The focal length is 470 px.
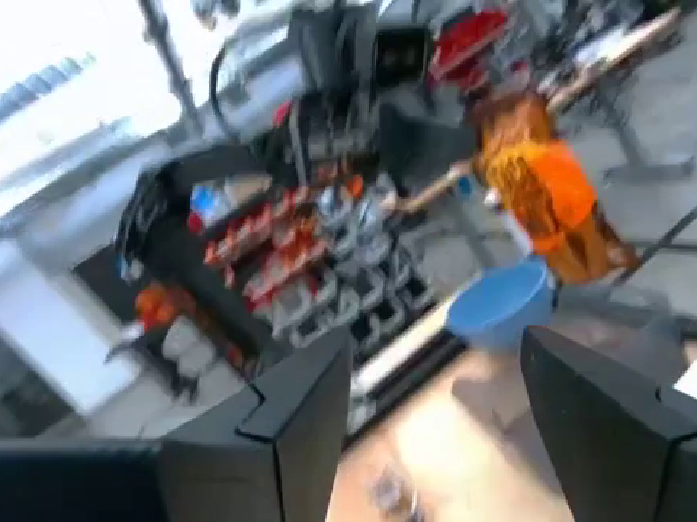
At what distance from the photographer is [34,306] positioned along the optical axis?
430.4 centimetres

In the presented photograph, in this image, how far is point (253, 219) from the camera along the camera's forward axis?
2224 millimetres

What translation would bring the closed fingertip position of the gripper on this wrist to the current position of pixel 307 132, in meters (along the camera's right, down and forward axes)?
(-0.048, -0.107, 0.216)

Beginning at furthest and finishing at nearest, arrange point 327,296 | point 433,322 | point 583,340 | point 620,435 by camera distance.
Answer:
point 327,296 → point 433,322 → point 583,340 → point 620,435

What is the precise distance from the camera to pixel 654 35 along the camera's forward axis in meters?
2.281

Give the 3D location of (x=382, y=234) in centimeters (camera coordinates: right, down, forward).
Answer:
(17.1, -13.1, 229.6)

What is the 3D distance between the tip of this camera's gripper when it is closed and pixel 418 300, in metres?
2.286

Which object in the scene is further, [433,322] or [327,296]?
[327,296]

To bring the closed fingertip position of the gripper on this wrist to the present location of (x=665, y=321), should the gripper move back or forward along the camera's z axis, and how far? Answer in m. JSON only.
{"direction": "forward", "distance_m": 0.268}

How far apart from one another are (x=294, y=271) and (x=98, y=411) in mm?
3308

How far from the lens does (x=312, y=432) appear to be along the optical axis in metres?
0.073

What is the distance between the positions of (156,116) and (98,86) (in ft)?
1.691

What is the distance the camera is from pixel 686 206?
2181mm

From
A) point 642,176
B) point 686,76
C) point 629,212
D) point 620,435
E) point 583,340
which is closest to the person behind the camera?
point 620,435

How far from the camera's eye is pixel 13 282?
4.251 m

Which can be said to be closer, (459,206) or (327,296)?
(327,296)

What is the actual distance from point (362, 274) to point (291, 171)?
1.887 m

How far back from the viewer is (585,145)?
3.652 meters

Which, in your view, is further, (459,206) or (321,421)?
(459,206)

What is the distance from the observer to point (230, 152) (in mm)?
480

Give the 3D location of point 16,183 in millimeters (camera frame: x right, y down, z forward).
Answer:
(-2674, -628, 4016)

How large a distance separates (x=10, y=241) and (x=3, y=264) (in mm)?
214

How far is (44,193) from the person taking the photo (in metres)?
4.135

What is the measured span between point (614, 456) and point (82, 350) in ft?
16.519

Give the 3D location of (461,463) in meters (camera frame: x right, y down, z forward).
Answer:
(0.122, 0.219, 0.495)

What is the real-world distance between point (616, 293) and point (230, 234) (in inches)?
76.51

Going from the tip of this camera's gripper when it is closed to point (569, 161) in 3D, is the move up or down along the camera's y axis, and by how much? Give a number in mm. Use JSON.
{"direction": "up", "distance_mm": 71}
